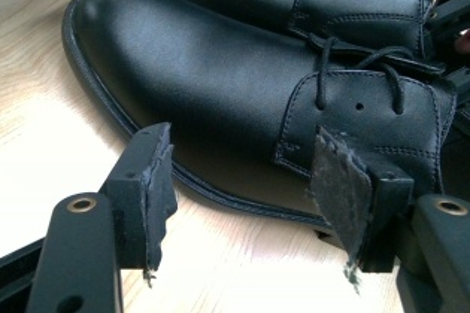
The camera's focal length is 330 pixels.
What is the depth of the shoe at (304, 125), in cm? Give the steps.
Real span ≈ 18.5 cm
Opposite edges: (72, 66), (437, 160)
Span in pixels = √((437 − 72)² + (160 − 66)²) = 377 px
Distance from the camera = focal length × real span / span in pixels = 330 × 18.5 / 377 = 16.2 cm
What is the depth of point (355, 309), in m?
0.210
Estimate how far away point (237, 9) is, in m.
0.202
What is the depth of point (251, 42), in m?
0.169
